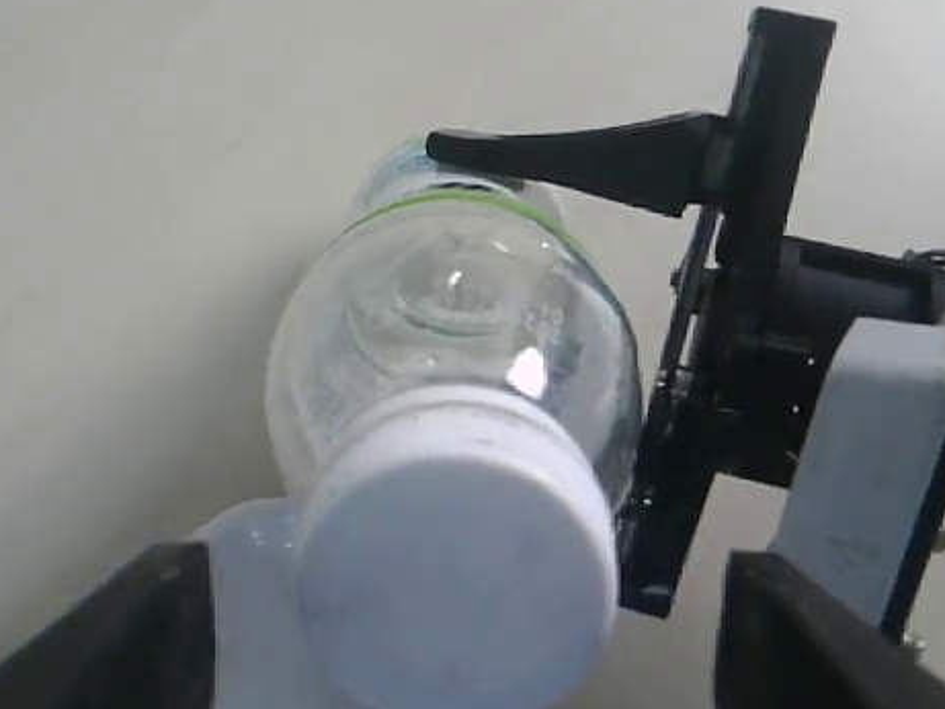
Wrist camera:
Robot, is the white bottle cap seen at (462,585) under 0.69 in from your finger tips?
Answer:
yes
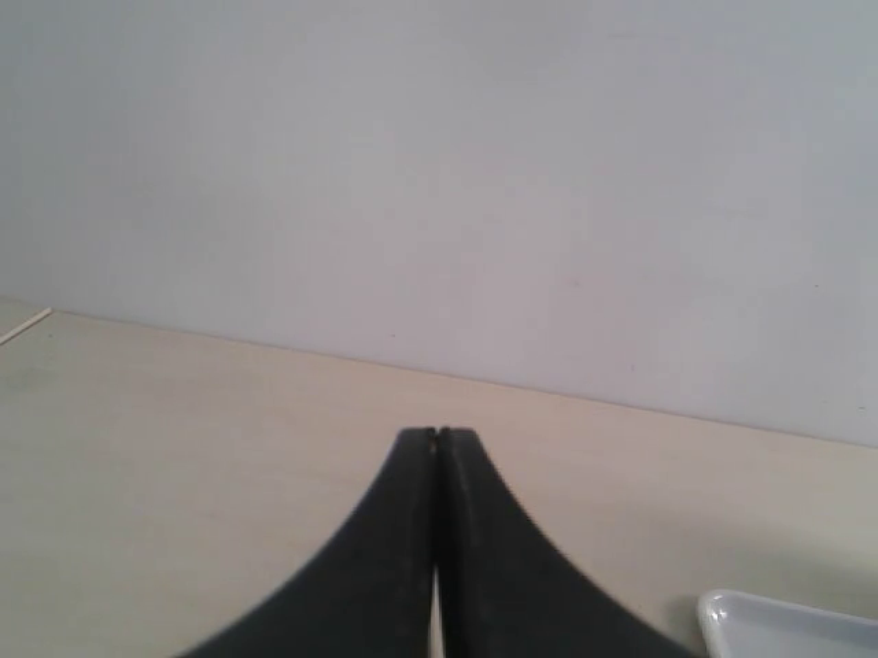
Robot, is the white tray seen at (790,623) under 8 in from your finger tips?
Answer:
no
